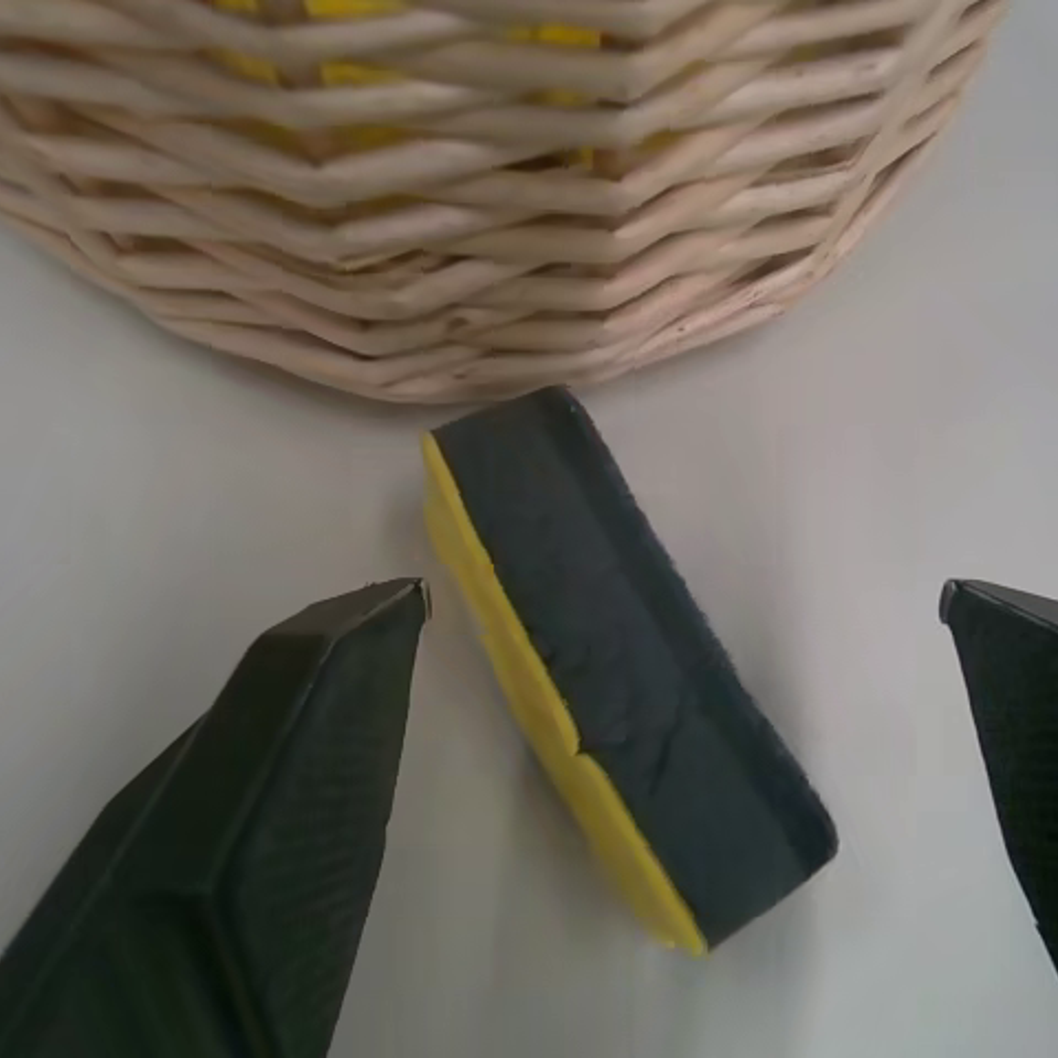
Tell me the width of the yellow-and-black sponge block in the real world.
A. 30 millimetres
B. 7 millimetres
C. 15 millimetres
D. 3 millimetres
A
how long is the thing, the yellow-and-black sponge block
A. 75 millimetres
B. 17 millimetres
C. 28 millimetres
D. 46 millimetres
A
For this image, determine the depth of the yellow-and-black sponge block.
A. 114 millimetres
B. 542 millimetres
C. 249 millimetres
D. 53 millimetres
A
